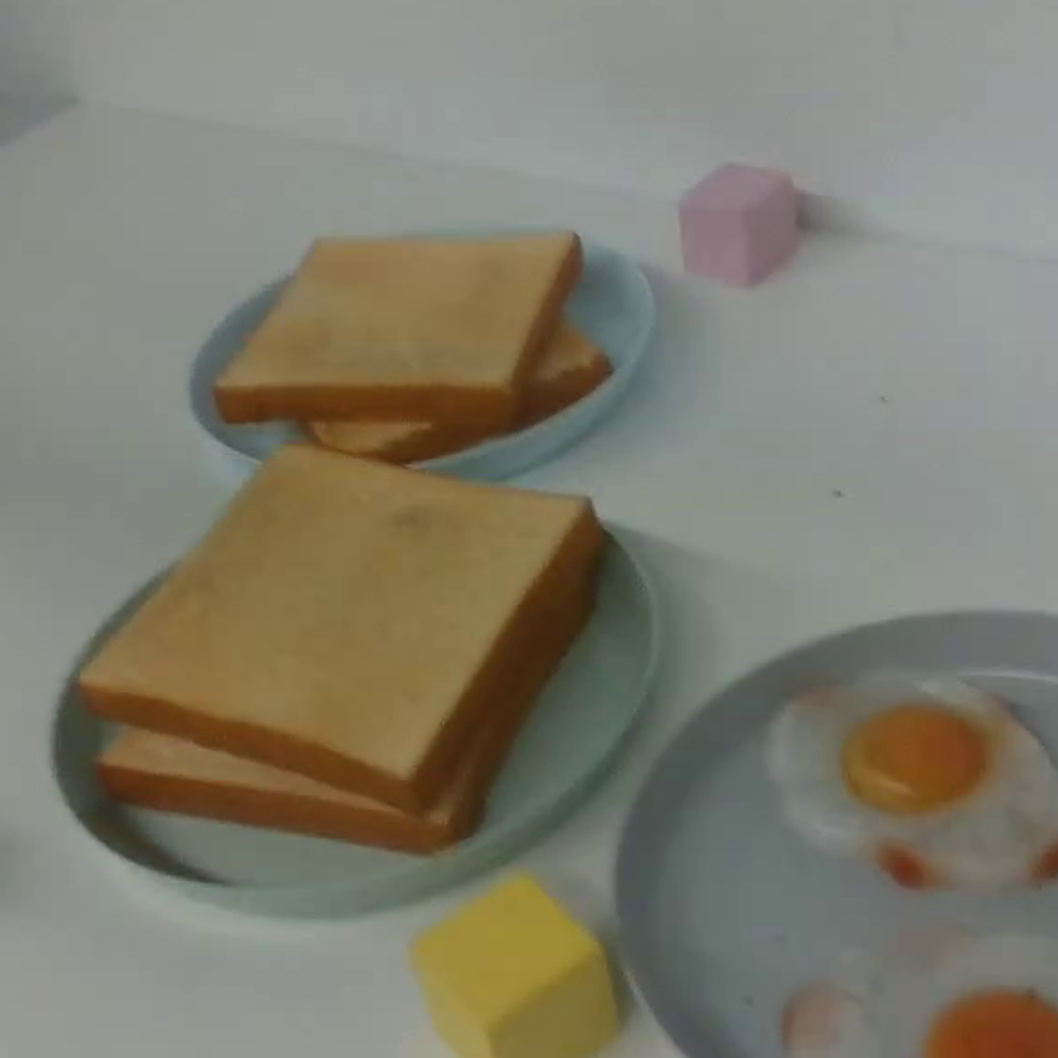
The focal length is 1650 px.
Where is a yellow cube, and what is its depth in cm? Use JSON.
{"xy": [512, 958], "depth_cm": 39.2}
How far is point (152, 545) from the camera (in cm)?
61.2
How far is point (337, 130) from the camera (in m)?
0.840
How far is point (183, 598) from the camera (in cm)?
50.5
